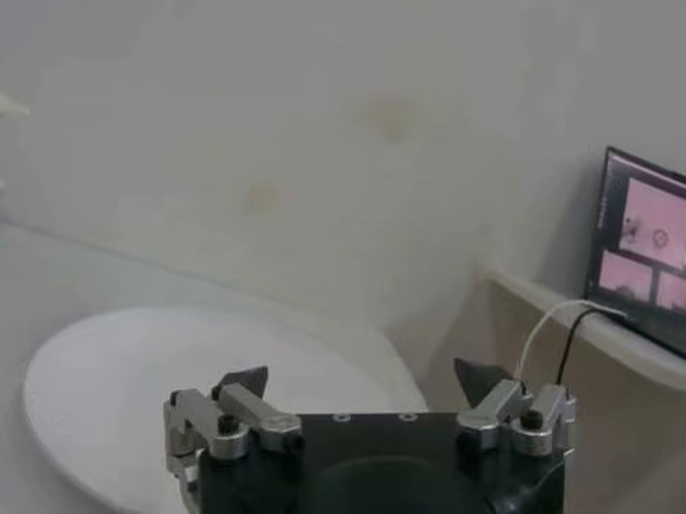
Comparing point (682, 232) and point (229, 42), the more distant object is point (682, 232).
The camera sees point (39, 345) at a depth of 40 centimeters.
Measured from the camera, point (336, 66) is 66 centimeters away.
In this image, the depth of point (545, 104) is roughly 73 centimeters.
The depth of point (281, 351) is 51 centimeters.
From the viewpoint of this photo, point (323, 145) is 69 centimeters away.
